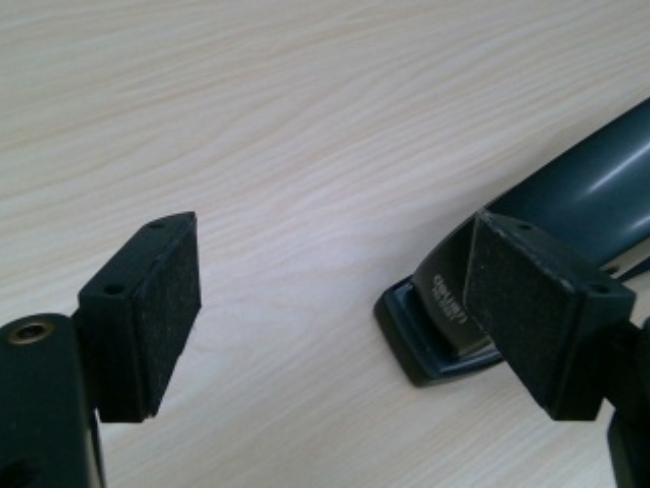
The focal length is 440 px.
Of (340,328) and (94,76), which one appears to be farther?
(94,76)

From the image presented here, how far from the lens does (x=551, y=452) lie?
19.3 cm

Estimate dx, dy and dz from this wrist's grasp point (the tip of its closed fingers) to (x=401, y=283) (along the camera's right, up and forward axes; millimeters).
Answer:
(30, -12, 94)

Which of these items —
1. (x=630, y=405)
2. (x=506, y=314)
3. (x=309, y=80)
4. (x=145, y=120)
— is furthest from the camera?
(x=309, y=80)

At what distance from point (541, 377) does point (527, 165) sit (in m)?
0.22

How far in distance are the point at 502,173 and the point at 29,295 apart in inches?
10.48

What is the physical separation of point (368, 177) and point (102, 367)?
0.666 ft

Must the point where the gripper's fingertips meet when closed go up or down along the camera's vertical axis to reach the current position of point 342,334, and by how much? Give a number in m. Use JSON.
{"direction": "down", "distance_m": 0.036}

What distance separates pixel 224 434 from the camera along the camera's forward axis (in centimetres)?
18.2

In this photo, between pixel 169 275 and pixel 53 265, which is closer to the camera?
pixel 169 275

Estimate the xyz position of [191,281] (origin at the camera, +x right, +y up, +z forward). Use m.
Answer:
(-0.031, -0.009, 0.101)

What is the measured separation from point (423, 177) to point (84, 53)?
0.782ft

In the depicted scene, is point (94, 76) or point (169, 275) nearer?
point (169, 275)

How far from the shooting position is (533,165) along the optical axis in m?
0.28

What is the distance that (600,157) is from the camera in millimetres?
164

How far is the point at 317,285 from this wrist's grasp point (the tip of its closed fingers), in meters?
0.11

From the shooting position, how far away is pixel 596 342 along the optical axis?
0.08 m

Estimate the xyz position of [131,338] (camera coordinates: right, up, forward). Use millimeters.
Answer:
(-33, -16, 73)

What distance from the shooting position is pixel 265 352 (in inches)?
7.91

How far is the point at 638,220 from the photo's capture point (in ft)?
0.52

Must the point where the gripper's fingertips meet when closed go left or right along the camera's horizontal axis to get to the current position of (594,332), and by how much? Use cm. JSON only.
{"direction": "right", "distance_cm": 4.1}

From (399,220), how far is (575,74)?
20.1 centimetres

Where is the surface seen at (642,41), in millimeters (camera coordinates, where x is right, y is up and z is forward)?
(254, 162, 361)

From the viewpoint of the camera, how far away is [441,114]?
292mm

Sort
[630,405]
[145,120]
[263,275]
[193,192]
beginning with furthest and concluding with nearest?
[145,120], [193,192], [263,275], [630,405]

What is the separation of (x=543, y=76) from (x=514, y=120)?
0.06m

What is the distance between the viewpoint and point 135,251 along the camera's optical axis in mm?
86
